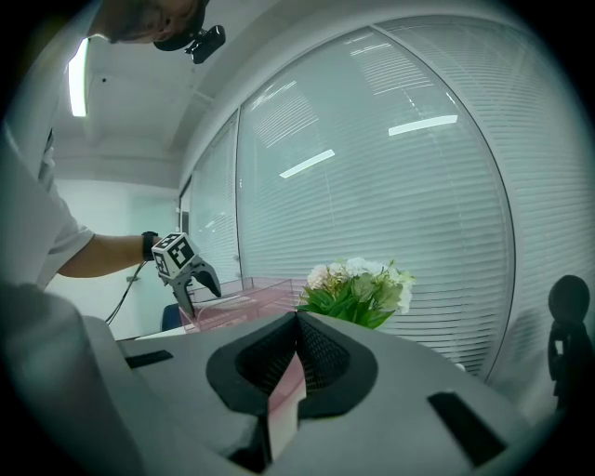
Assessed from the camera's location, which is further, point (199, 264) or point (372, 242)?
point (372, 242)

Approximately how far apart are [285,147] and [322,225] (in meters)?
0.420

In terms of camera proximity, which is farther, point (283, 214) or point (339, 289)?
point (283, 214)

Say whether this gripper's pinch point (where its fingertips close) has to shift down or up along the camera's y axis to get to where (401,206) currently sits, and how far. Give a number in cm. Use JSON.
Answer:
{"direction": "up", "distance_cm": 13.7}

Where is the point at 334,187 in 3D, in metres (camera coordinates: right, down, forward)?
(0.123, -0.169, 0.450)

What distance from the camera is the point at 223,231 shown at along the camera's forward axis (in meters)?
0.899

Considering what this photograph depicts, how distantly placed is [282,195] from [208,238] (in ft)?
2.800

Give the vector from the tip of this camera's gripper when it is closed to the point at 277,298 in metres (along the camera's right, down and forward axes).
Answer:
(-0.055, 0.137, 0.302)

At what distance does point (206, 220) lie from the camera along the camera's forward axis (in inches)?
43.66

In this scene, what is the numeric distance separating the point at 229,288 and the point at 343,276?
0.433m

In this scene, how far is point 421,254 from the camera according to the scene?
0.976 ft

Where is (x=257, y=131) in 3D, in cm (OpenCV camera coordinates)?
(-24.5, -65.2, 72.9)

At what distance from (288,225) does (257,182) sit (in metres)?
0.320

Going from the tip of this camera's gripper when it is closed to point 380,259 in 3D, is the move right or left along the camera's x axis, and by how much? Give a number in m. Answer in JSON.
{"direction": "right", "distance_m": 0.241}

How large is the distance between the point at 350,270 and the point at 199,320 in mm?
311

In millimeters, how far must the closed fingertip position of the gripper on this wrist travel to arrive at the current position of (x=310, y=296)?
229

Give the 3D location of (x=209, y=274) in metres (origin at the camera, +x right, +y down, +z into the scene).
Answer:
(-0.234, 0.100, 0.331)

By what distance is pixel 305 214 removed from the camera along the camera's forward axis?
20.29 inches

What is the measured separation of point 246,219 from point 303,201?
0.365 metres

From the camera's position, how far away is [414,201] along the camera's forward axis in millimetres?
311

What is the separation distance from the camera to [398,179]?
33.4 centimetres

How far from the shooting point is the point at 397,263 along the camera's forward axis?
1.095ft

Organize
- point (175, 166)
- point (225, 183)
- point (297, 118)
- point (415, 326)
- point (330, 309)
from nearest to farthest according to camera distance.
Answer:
point (330, 309) < point (415, 326) < point (297, 118) < point (225, 183) < point (175, 166)

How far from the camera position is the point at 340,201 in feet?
1.436

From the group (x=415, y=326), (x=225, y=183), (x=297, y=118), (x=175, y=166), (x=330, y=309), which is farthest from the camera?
(x=175, y=166)

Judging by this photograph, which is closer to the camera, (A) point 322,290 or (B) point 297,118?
(A) point 322,290

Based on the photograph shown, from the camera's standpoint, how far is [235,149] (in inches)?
33.47
